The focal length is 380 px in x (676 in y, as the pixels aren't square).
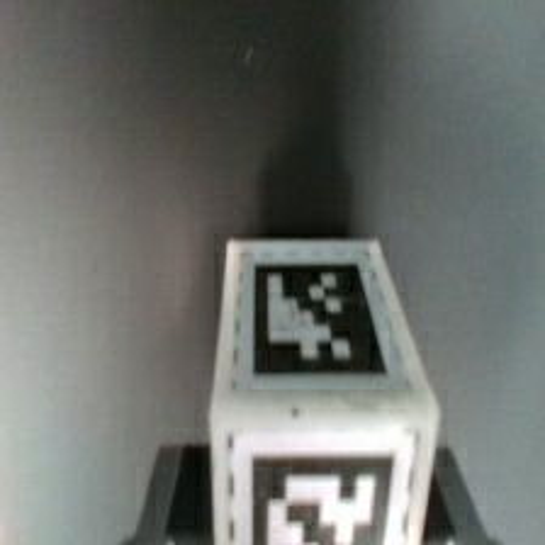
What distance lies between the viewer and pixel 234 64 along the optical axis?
72 mm

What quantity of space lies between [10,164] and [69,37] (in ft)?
0.063

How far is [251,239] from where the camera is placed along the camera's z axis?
0.083 metres

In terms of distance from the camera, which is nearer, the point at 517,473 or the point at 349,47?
the point at 349,47

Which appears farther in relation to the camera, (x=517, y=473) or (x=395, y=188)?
(x=517, y=473)

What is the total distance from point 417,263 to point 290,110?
0.115 feet

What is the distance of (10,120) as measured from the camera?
0.236 ft

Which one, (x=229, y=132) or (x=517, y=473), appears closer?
(x=229, y=132)

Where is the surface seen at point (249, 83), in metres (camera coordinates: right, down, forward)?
(-0.005, -0.020, 0.073)

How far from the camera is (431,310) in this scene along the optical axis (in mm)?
90

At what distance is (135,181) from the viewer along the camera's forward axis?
76 mm

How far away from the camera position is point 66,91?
71 millimetres

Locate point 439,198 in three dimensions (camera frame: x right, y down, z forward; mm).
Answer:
(35, -8, 82)

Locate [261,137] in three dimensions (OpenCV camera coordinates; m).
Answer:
(-0.003, -0.015, 0.076)

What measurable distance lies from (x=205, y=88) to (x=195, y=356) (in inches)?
1.36

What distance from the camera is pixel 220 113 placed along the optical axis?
7.4cm

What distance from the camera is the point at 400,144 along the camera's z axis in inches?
3.09

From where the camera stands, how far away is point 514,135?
0.079m

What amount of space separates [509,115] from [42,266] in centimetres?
9.7

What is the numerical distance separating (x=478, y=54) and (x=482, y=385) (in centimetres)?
4.6

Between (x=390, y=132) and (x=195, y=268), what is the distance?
0.142 ft
